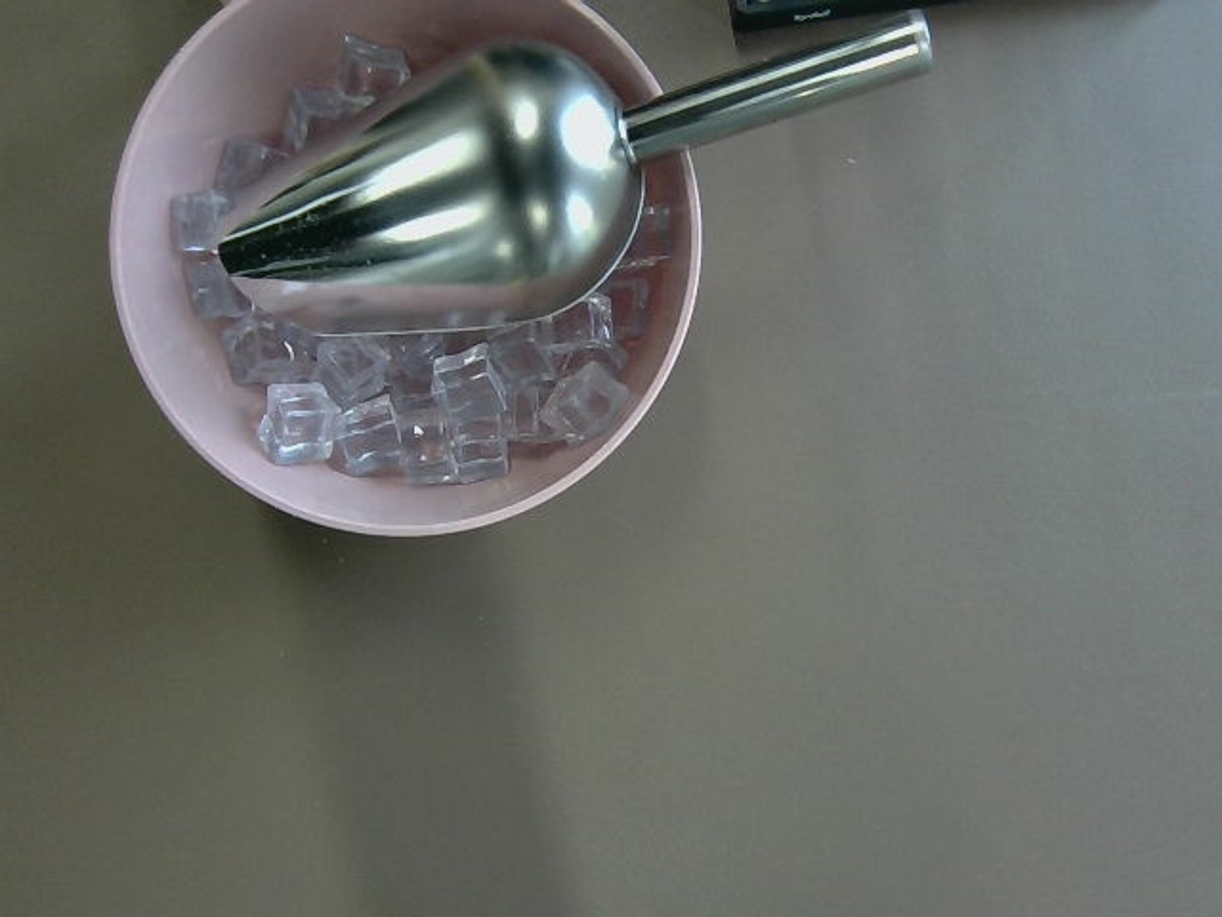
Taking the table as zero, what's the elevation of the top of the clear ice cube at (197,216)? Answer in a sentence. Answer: Measured up from the table, the highest point of the clear ice cube at (197,216) is at 7.7 cm.
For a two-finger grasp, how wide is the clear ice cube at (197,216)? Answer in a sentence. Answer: To fit around the clear ice cube at (197,216), the fingers should spread 1.7 cm.
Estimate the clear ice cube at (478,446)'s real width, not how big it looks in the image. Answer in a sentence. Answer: A gripper closing on the clear ice cube at (478,446) needs an opening of about 2.1 cm.
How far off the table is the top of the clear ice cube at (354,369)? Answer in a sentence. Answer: Measured up from the table, the highest point of the clear ice cube at (354,369) is at 6.2 cm.
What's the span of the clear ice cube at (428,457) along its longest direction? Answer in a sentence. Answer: In real life, the clear ice cube at (428,457) is about 3.2 cm long.
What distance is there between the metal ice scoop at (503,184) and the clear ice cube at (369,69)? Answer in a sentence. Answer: Between the metal ice scoop at (503,184) and the clear ice cube at (369,69), the distance is 9.5 cm.
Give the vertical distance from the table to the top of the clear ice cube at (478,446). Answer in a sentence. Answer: The top of the clear ice cube at (478,446) is 5.3 cm above the table.
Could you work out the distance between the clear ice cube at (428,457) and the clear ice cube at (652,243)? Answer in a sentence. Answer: As the crow flies, the clear ice cube at (428,457) to the clear ice cube at (652,243) is 11.8 cm.
